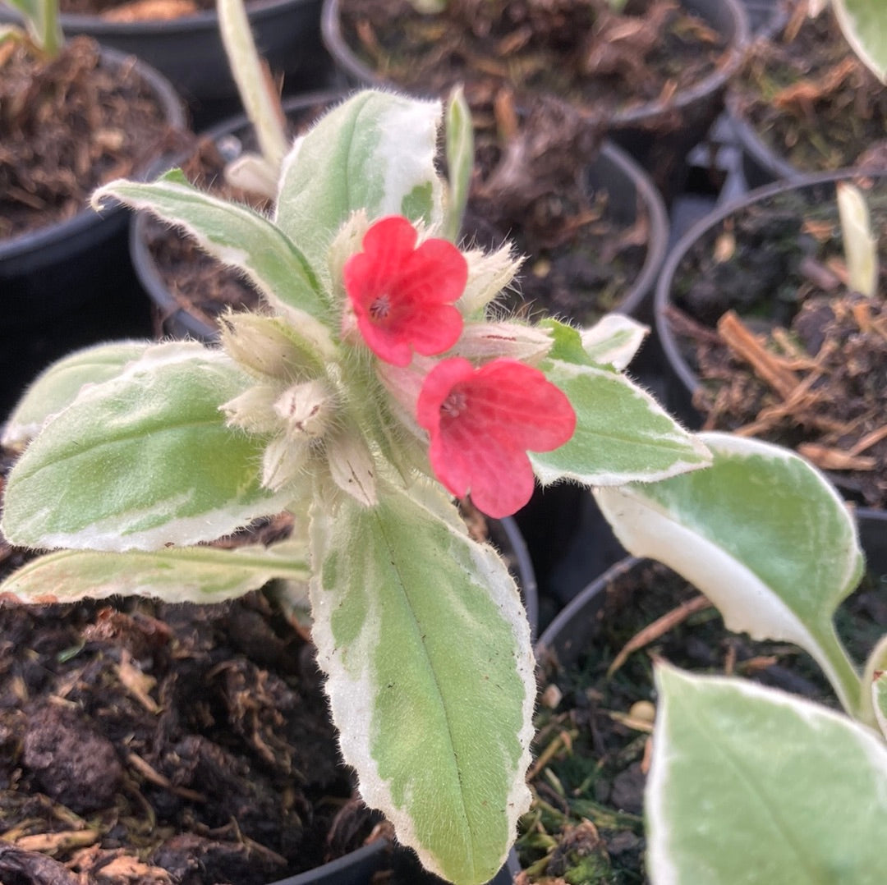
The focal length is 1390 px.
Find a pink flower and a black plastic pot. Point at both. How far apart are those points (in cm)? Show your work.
Pink flower: at (490, 428), depth ≈ 15.0 cm
Black plastic pot: at (599, 177), depth ≈ 27.3 cm
Gap across the image ≈ 5.7 cm
Depth gap = 27.3 - 15.0 = 12.3 cm
Straight-line distance = √(gap across the image² + depth gap²) = √(5.7² + 12.3²) = 13.6 cm
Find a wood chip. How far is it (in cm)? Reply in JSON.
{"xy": [658, 630], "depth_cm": 19.9}
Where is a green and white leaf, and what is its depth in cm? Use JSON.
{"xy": [752, 544], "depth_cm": 18.3}
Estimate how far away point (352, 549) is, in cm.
16.5
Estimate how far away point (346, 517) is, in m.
0.166
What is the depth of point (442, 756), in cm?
15.6
